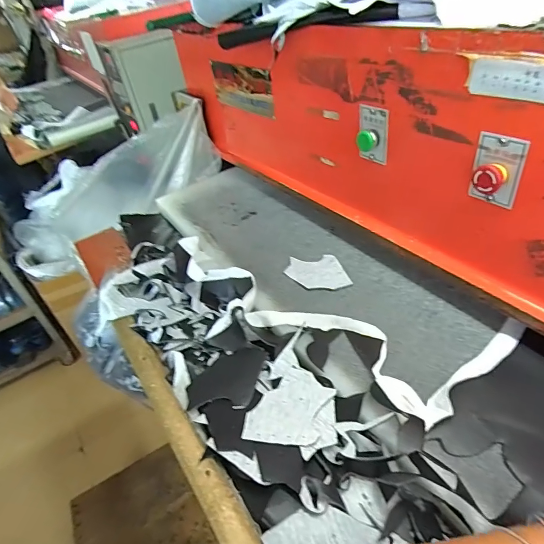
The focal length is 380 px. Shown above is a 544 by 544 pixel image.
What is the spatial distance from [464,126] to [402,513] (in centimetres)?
48.0

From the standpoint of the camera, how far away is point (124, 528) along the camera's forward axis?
1266 millimetres

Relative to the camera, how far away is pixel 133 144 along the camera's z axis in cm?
111.3

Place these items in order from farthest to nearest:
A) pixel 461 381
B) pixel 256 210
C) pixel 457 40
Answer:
pixel 256 210, pixel 461 381, pixel 457 40

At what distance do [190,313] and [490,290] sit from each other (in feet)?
1.699

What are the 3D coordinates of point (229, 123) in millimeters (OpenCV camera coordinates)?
(-124, -432, 1094)

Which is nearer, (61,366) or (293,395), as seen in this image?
(293,395)

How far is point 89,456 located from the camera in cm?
163.1

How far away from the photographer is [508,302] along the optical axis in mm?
538

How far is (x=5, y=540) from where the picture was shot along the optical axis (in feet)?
4.547

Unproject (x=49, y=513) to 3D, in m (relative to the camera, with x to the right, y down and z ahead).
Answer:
(-0.882, 0.958, 1.496)

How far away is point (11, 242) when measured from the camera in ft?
6.136

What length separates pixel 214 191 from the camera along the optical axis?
107.0 centimetres

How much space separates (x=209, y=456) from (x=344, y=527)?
18.6cm

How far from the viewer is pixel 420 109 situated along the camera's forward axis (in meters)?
0.535

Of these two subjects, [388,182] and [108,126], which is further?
[108,126]

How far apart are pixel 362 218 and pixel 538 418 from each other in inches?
16.77

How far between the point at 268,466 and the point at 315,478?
60mm

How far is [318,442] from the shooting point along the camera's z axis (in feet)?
1.627

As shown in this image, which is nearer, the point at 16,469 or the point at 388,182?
the point at 388,182

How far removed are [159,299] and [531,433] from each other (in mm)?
659

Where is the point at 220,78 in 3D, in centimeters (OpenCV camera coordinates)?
(-13.5, -51.0, 99.4)

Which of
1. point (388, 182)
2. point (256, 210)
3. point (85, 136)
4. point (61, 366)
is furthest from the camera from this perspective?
point (61, 366)
